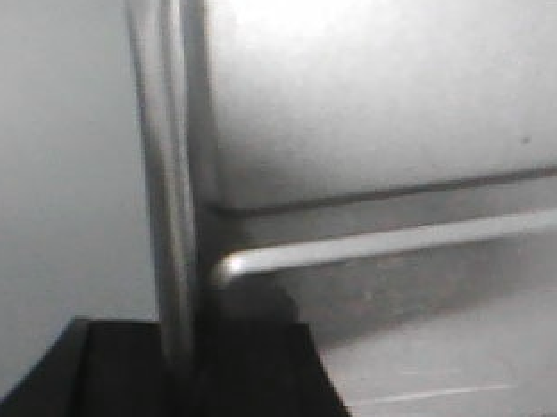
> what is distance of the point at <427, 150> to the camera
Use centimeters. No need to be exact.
13 centimeters
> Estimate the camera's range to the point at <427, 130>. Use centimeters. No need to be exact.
13 centimeters
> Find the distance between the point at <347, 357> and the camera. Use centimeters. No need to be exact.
14 centimeters
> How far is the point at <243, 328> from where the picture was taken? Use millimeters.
113 millimeters
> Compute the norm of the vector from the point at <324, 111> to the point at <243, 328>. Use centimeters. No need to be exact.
3 centimeters
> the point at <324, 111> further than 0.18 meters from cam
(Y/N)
N
